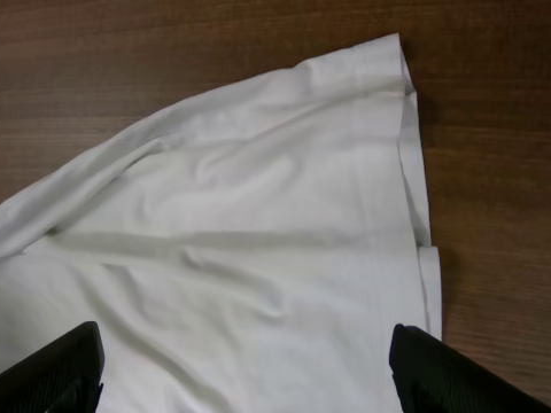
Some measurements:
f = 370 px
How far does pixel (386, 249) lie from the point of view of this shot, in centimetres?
around 22.2 centimetres

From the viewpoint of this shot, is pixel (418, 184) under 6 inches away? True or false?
false

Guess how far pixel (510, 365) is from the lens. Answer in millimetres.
around 206 millimetres

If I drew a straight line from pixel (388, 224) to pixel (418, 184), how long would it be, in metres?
around 0.029 metres

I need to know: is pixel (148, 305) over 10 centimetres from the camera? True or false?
true

